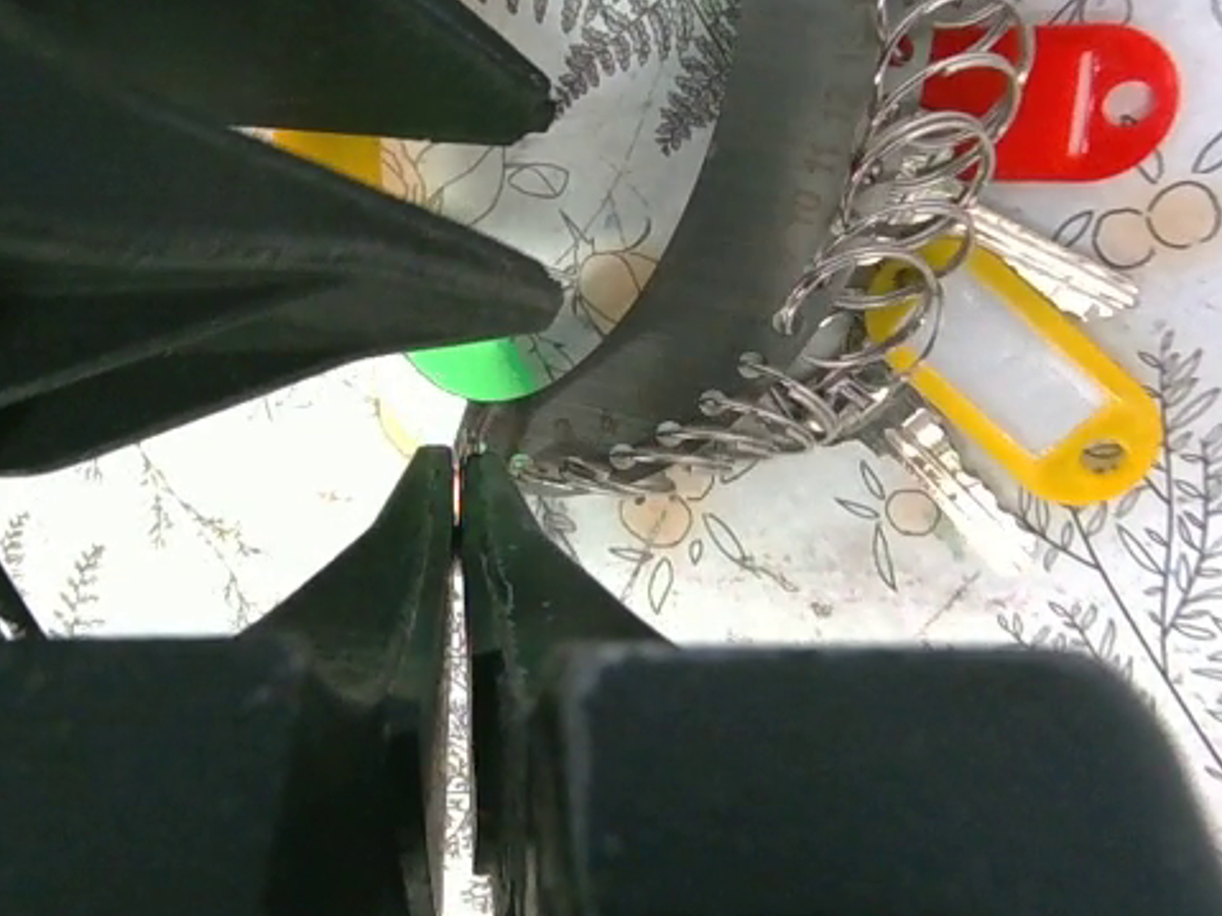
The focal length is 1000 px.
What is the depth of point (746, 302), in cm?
14.4
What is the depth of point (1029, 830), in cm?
3.0
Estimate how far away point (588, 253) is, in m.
0.169
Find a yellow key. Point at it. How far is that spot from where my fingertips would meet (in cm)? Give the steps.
Where the fingertips would meet: at (461, 473), depth ≈ 14.9 cm
Yellow key: at (1021, 381), depth ≈ 14.8 cm
Ahead = object depth - fingertip depth = 14.8 - 14.9 = -0.1 cm
Right of the fingertips ≈ 8.4 cm
Down from the fingertips ≈ -1.4 cm
Total distance = √(ahead² + right² + down²) = √((-0.1)² + 8.4² + (-1.4)²) = 8.5 cm
